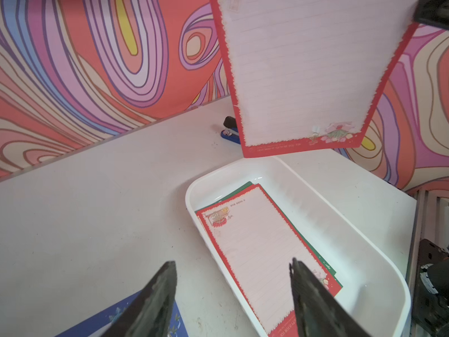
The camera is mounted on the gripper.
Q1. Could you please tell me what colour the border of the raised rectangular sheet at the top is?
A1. The border of the raised sheet is red.

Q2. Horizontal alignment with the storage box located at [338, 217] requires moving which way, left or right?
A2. The storage box located at [338, 217] is positioned to the gripper's right.

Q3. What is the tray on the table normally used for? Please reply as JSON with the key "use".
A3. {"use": "holding or carrying items"}

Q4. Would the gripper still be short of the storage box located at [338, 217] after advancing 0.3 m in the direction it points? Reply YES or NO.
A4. NO

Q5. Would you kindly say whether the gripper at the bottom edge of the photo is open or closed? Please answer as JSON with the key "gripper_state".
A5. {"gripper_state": "open"}

